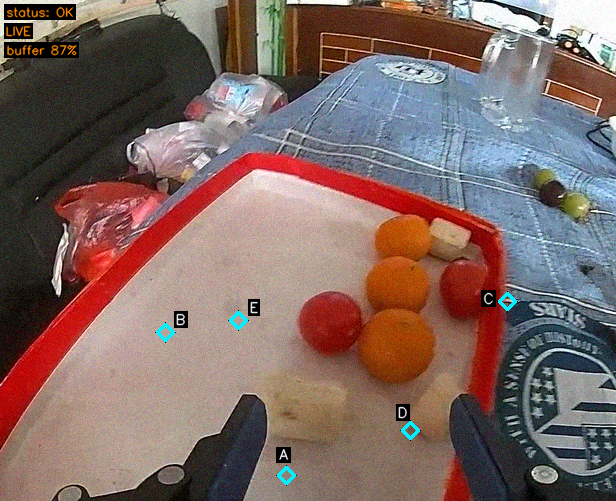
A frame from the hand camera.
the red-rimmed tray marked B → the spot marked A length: 9.9 centimetres
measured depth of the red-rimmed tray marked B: 18.8 centimetres
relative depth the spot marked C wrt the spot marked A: 7.7 centimetres
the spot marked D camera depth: 14.9 centimetres
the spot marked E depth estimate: 19.6 centimetres
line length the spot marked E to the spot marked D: 10.5 centimetres
